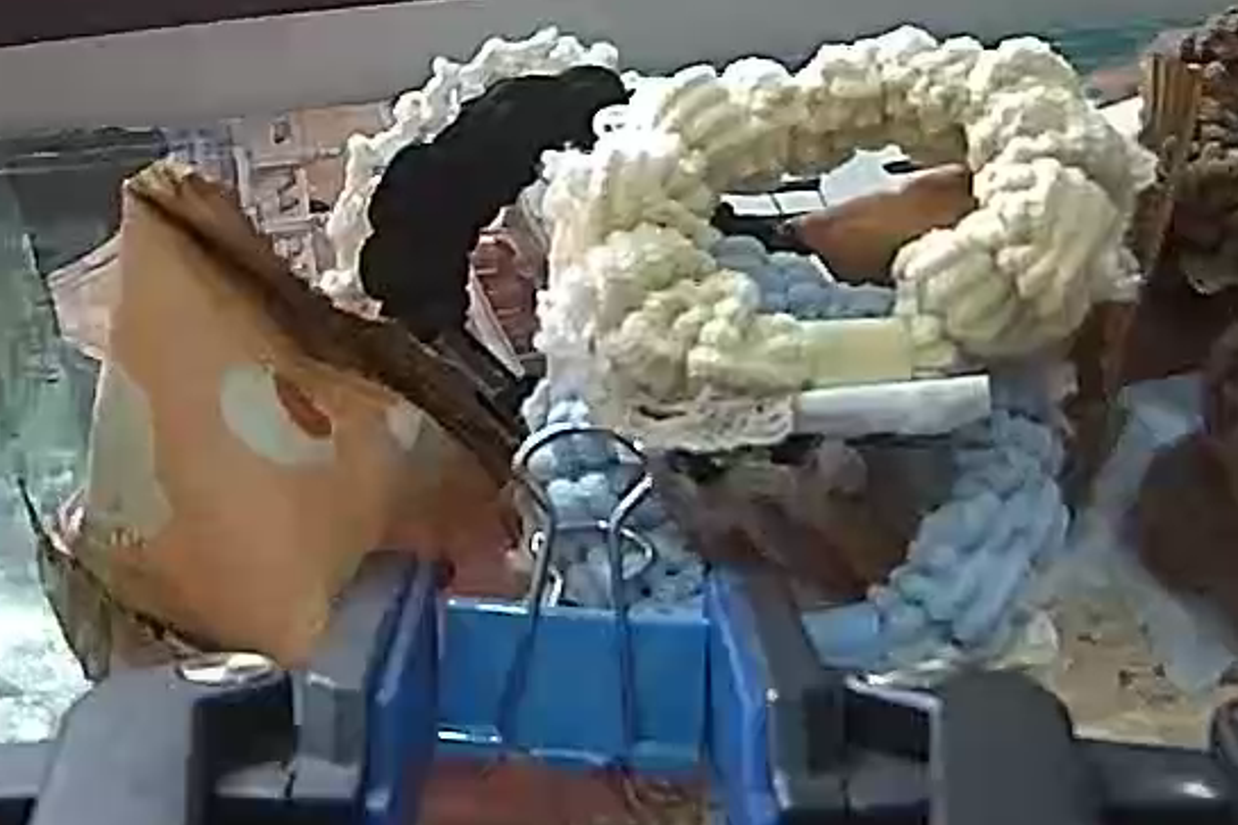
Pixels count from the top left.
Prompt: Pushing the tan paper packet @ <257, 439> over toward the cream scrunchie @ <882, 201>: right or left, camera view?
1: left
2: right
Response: 2

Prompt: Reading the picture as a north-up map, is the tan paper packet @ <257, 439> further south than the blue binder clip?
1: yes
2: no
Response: 2

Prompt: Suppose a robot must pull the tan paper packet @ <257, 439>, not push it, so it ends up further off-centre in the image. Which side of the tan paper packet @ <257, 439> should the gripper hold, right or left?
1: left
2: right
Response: 1

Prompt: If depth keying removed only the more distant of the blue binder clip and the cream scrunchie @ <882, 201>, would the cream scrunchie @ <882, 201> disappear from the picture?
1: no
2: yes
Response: 2

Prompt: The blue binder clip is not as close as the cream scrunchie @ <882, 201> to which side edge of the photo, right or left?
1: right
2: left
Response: 1

